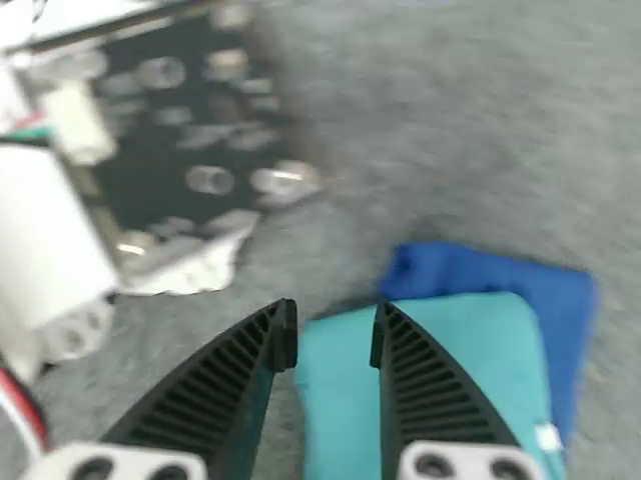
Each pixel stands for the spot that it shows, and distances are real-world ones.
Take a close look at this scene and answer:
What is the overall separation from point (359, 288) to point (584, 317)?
0.471 ft

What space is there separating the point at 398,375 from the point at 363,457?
0.166m

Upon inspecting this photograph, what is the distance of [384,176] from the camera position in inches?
10.85

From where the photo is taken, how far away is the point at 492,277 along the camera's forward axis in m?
0.265

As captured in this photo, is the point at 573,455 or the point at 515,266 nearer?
the point at 515,266

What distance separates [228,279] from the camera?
0.259 metres

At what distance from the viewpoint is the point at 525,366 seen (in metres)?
0.249

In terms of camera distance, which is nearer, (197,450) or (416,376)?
(197,450)

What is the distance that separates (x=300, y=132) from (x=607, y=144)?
209 millimetres

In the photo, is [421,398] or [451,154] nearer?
[421,398]

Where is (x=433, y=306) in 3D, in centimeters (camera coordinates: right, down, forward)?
(5.5, 3.5, 24.0)

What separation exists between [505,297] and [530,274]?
0.124 ft

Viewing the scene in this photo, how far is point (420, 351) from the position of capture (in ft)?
0.356

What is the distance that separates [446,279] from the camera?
25.4cm

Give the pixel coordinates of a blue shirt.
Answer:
[501, 285]

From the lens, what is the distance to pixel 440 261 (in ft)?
0.833

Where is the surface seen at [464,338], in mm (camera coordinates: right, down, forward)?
(71, 52, 240)

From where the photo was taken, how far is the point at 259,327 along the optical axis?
120 millimetres
